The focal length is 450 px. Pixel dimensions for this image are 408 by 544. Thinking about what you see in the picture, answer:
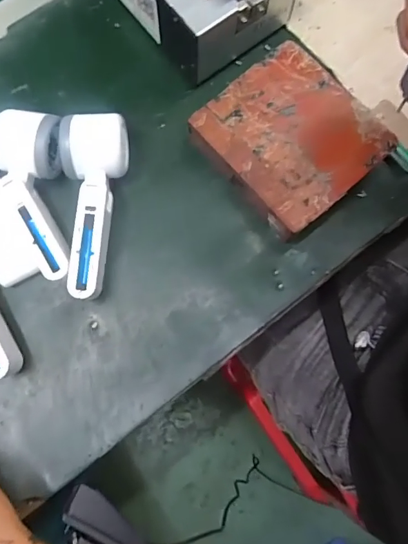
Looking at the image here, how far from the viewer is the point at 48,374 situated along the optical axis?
40.3cm

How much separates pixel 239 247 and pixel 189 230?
50 millimetres

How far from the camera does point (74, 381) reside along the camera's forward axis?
400 mm

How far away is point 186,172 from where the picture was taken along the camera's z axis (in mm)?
425

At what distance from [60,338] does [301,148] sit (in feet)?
0.90

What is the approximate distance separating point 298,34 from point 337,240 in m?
0.22

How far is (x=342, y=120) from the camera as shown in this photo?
40.1 centimetres

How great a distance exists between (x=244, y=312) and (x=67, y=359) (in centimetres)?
16.3

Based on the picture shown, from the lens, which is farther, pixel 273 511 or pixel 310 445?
pixel 273 511

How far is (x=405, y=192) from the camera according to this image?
43.2 centimetres

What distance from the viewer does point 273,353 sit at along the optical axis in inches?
22.34

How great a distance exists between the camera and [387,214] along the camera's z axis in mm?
430

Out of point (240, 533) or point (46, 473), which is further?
point (240, 533)

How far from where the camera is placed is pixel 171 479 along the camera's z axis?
1.05 metres

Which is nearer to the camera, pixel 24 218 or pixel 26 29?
pixel 24 218

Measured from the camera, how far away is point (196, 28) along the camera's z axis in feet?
1.21

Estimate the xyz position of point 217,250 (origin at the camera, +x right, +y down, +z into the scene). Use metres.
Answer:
(0.012, -0.021, 0.423)

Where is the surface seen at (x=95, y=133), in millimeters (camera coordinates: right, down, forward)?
(-98, -125, 394)

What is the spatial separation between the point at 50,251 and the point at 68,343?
8.8 cm

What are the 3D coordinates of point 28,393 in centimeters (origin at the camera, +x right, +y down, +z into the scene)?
(-15.4, 10.5, 39.9)

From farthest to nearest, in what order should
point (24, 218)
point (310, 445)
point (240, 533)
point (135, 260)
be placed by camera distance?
point (240, 533) > point (310, 445) > point (135, 260) > point (24, 218)

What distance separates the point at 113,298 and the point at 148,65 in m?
0.25

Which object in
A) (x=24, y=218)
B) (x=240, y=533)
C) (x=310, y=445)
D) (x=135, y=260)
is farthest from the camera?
(x=240, y=533)
